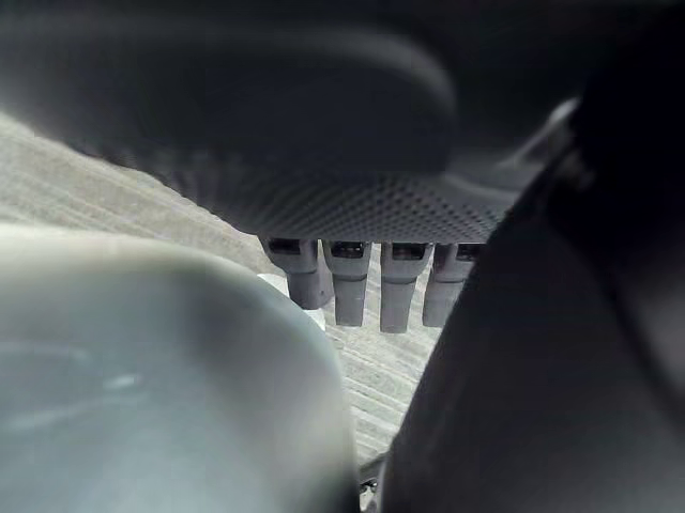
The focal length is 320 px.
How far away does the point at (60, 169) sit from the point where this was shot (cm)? around 51.4 cm
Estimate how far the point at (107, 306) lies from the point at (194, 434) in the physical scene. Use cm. around 6.1 cm
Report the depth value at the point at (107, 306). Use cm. around 12.4 cm
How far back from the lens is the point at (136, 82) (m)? around 0.046 m
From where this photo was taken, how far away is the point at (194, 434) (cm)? around 10.5 cm
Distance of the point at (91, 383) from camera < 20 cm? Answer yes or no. yes
